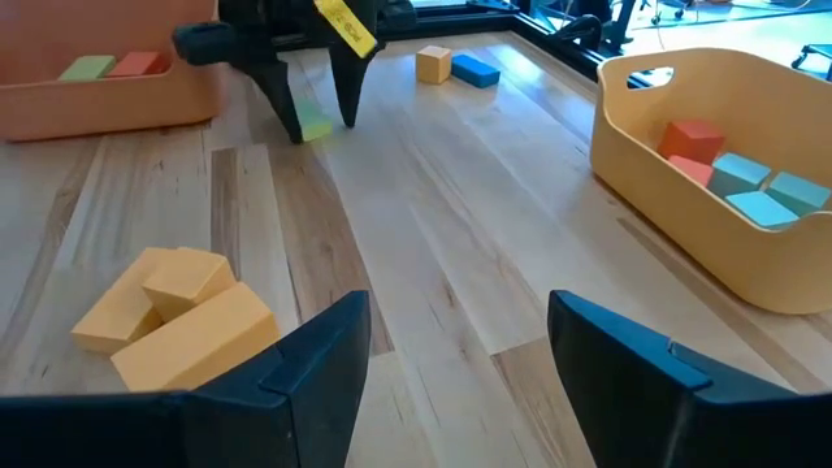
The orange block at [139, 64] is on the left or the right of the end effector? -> left
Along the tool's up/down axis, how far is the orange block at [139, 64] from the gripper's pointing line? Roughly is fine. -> up by 0.07 meters
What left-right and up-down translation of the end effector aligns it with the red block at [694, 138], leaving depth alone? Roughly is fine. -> right by 0.20 meters and up by 0.01 meters
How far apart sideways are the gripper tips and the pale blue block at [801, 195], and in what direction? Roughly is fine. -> right by 0.23 meters
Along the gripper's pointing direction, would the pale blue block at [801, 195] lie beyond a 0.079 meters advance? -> yes
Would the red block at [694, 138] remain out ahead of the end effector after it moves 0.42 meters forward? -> no
